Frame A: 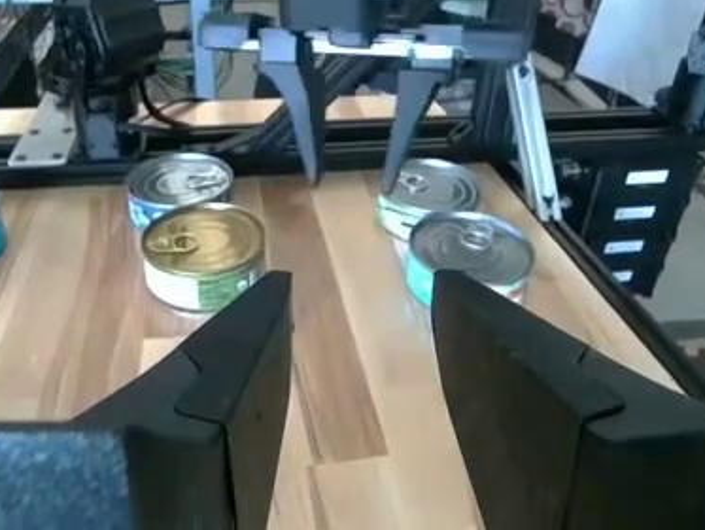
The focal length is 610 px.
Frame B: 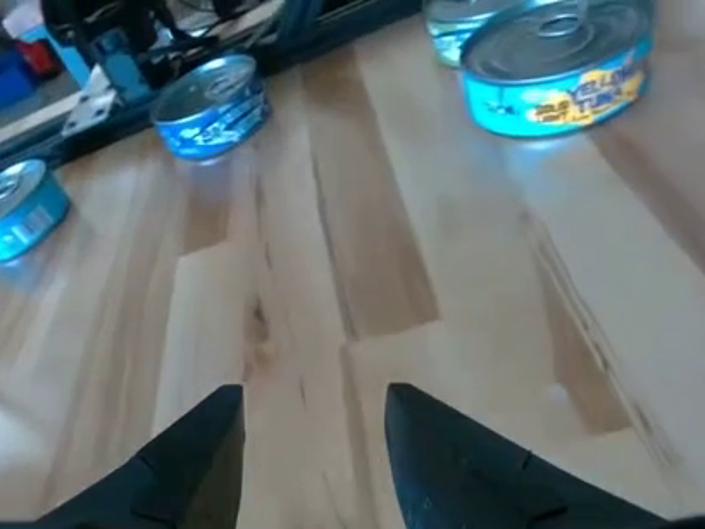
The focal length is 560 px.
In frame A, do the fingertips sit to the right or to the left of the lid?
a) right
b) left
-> a
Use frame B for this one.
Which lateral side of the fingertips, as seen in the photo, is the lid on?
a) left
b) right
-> a
